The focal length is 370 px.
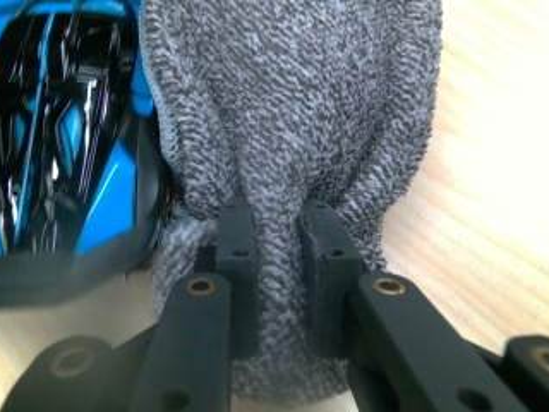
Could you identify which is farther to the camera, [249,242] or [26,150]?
[26,150]

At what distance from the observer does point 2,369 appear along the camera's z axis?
0.101 metres

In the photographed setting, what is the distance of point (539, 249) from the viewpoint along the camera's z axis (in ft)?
0.446

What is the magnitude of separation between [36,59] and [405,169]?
4.17 inches

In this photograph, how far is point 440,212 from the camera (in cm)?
13.7

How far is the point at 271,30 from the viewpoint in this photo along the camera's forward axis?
91mm

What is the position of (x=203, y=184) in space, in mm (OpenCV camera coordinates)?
(-17, -5, 86)

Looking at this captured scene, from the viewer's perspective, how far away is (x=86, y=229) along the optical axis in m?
0.091

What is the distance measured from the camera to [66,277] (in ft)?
0.273

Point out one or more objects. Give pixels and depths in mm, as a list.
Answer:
- grey cloth (289, 112): 87 mm

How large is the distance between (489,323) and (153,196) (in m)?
0.111

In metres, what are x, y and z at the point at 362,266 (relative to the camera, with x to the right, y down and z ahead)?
(0.016, 0.011, 0.072)

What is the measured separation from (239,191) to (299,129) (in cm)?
2.0

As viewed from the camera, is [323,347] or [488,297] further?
[488,297]

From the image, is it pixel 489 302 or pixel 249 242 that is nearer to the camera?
pixel 249 242

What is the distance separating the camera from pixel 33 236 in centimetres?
8.9

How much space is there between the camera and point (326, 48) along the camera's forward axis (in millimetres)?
90

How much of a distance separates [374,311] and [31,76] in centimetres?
10.8
